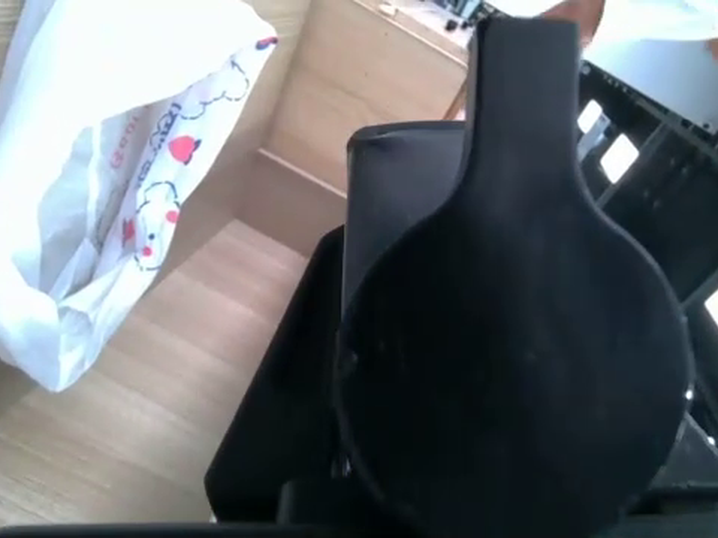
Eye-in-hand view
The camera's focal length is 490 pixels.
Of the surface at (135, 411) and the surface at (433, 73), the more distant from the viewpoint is the surface at (433, 73).
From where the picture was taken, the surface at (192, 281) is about 74.1 centimetres away.
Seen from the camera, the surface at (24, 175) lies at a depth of 30.3 centimetres.
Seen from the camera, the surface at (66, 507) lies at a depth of 46.8 centimetres.
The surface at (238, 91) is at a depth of 42.8 centimetres.
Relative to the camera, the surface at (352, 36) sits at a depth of 72.6 centimetres.
